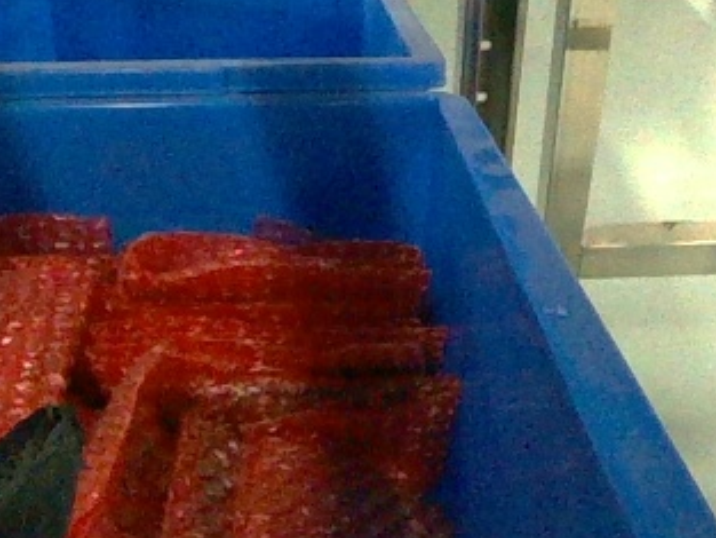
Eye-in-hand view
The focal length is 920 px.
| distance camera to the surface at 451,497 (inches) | 14.5 |
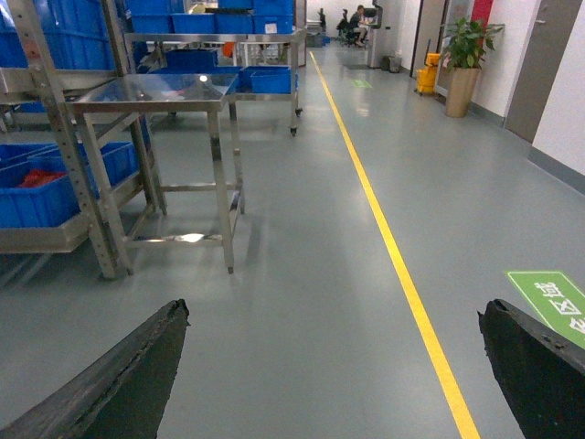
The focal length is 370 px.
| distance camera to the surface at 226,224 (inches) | 61.5 |
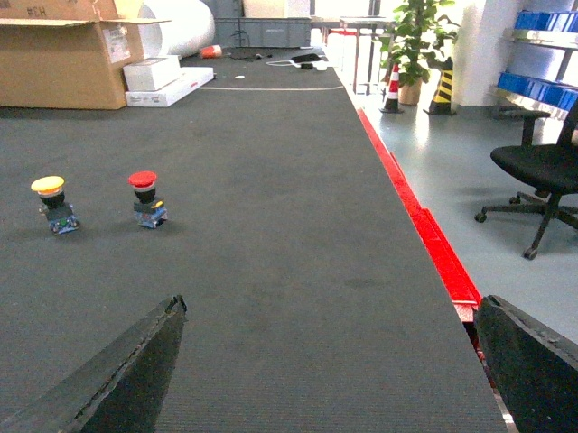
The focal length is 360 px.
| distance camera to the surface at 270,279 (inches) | 17.4 |
